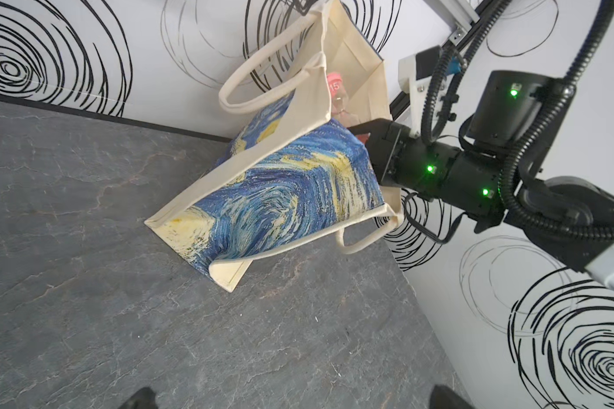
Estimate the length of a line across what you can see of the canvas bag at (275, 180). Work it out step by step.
Physical span ≈ 38.9 cm
Edge pixels: (182, 257), (386, 90)
Span in pixels = √((386 − 182)² + (257 − 90)²) = 264 px
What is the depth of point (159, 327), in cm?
36.4
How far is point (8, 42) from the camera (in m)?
0.39
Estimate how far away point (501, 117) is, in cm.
26.0
